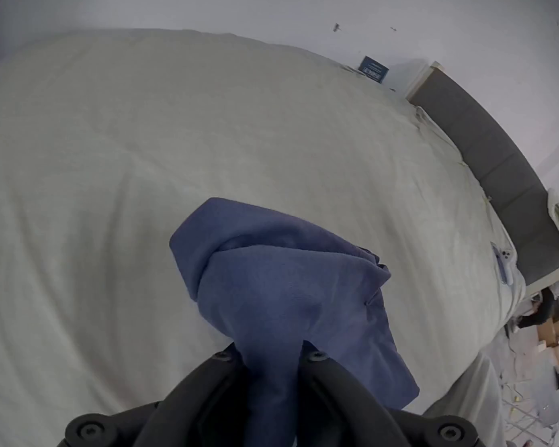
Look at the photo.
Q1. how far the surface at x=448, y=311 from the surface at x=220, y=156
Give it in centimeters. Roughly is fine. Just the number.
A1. 45

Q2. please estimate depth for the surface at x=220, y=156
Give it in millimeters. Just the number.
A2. 279

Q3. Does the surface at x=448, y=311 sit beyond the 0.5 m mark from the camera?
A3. No.

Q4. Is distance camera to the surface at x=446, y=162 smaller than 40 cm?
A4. No.

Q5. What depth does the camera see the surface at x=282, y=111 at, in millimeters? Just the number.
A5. 401

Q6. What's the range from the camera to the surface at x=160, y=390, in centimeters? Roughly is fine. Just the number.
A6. 13

